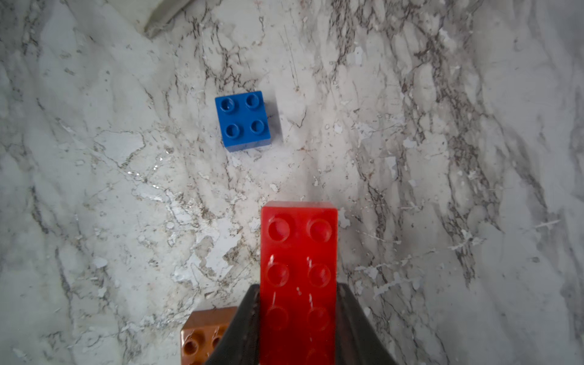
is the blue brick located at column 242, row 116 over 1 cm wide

yep

